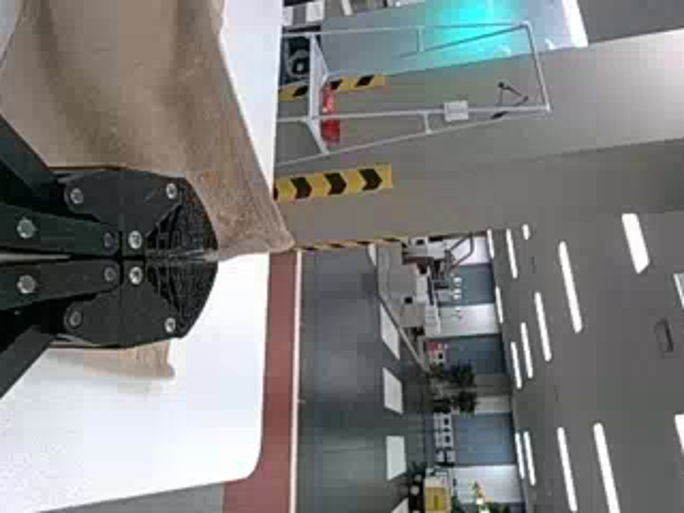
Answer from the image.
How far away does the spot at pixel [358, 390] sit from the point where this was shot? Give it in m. Roughly 4.93 m.
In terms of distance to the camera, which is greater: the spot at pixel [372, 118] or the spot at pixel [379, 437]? The spot at pixel [379, 437].
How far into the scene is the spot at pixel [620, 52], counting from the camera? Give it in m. Roughly 2.30 m.
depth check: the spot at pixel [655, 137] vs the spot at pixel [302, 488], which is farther The spot at pixel [302, 488].
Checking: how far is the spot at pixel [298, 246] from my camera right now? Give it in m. Roughly 3.18 m.
